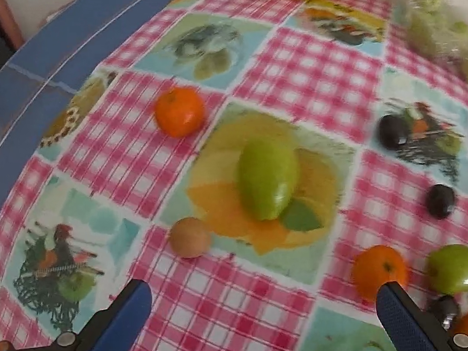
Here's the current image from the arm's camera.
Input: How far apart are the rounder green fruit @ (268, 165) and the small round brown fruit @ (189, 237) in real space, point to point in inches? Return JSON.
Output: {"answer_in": 2.6}
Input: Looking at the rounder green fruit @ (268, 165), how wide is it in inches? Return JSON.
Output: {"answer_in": 1.5}
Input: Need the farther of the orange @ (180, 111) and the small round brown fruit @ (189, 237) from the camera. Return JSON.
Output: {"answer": "orange"}
